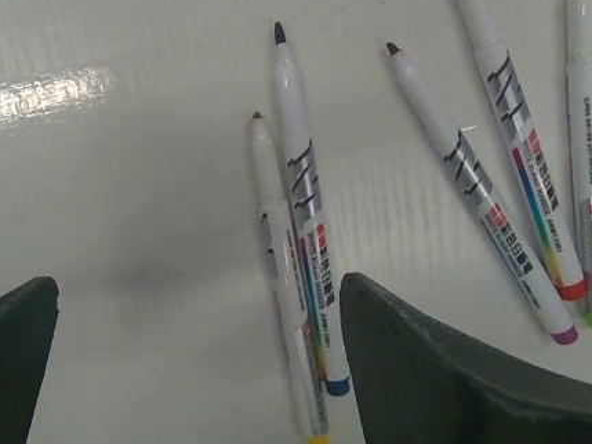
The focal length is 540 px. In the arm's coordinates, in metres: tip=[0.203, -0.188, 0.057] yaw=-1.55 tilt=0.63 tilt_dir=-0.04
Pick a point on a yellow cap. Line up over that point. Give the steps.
Yellow cap: pixel (319, 443)
Going straight down, the gripper lands at: (196, 243)
Gap right in the image ≈ 0.047 m
Gap up in the image ≈ -0.082 m
Image right, in the arm's axes = (cos(yaw), sin(yaw)) = (cos(-1.55), sin(-1.55)) = (0.021, -1.000)
Image up, in the arm's axes = (-sin(yaw), cos(yaw)) = (1.000, 0.021)
Move = gap right × image right + gap up × image up = 0.047 × (0.021, -1.000) + (-0.082) × (1.000, 0.021) = (-0.081, -0.049) m
Goal = tip + move = (0.203, -0.188) + (-0.081, -0.049) = (0.122, -0.237) m
Length of the move = √((-0.081)² + (-0.049)²) = 0.095 m
Lined up to begin with (within 0.02 m)? 0.095 ≥ 0.02, so no
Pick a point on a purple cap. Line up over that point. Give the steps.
Purple cap: pixel (567, 337)
Going straight down, the gripper lands at: (196, 243)
Gap right in the image ≈ 0.137 m
Gap up in the image ≈ -0.036 m
Image right, in the arm's axes = (cos(yaw), sin(yaw)) = (cos(-1.55), sin(-1.55)) = (0.021, -1.000)
Image up, in the arm's axes = (-sin(yaw), cos(yaw)) = (1.000, 0.021)
Move = gap right × image right + gap up × image up = 0.137 × (0.021, -1.000) + (-0.036) × (1.000, 0.021) = (-0.033, -0.138) m
Goal = tip + move = (0.203, -0.188) + (-0.033, -0.138) = (0.170, -0.326) m
Length of the move = √((-0.033)² + (-0.138)²) = 0.142 m
Lined up to begin with (within 0.02 m)? 0.142 ≥ 0.02, so no
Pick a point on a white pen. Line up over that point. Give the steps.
White pen: pixel (447, 139)
Going straight down, the gripper lands at: (196, 243)
Gap right in the image ≈ 0.084 m
Gap up in the image ≈ 0.037 m
Image right, in the arm's axes = (cos(yaw), sin(yaw)) = (cos(-1.55), sin(-1.55)) = (0.021, -1.000)
Image up, in the arm's axes = (-sin(yaw), cos(yaw)) = (1.000, 0.021)
Move = gap right × image right + gap up × image up = 0.084 × (0.021, -1.000) + 0.037 × (1.000, 0.021) = (0.039, -0.083) m
Goal = tip + move = (0.203, -0.188) + (0.039, -0.083) = (0.242, -0.271) m
Length of the move = √(0.039² + (-0.083)²) = 0.092 m
Lined up to begin with (within 0.02 m)? 0.092 ≥ 0.02, so no
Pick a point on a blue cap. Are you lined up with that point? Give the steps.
Blue cap: pixel (337, 388)
Going straight down, the gripper lands at: (196, 243)
Gap right in the image ≈ 0.053 m
Gap up in the image ≈ -0.057 m
Image right, in the arm's axes = (cos(yaw), sin(yaw)) = (cos(-1.55), sin(-1.55)) = (0.021, -1.000)
Image up, in the arm's axes = (-sin(yaw), cos(yaw)) = (1.000, 0.021)
Move = gap right × image right + gap up × image up = 0.053 × (0.021, -1.000) + (-0.057) × (1.000, 0.021) = (-0.056, -0.054) m
Goal = tip + move = (0.203, -0.188) + (-0.056, -0.054) = (0.147, -0.242) m
Length of the move = √((-0.056)² + (-0.054)²) = 0.078 m
Lined up (within 0.02 m)? 0.078 ≥ 0.02, so no
